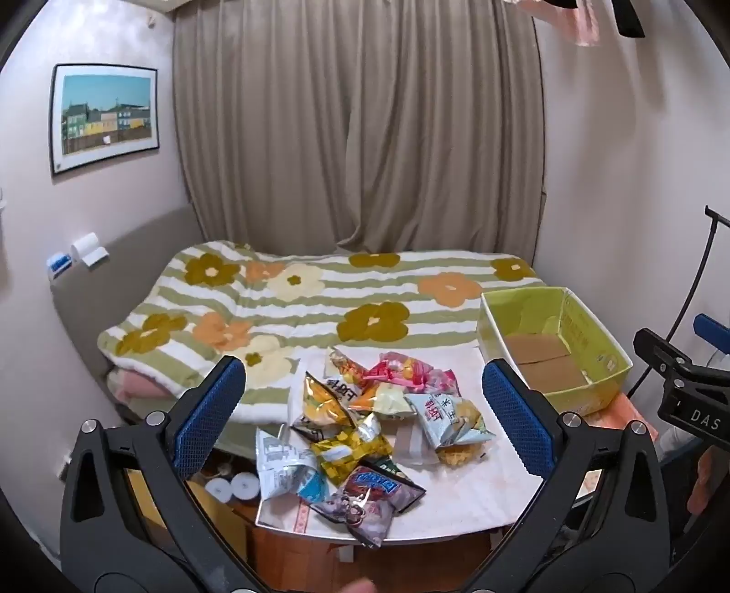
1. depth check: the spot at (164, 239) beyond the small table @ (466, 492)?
yep
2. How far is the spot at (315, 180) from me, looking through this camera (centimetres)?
Approximately 151.7 cm.
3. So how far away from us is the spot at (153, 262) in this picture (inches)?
Its depth is about 44.2 in.
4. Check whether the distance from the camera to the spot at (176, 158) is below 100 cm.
nope
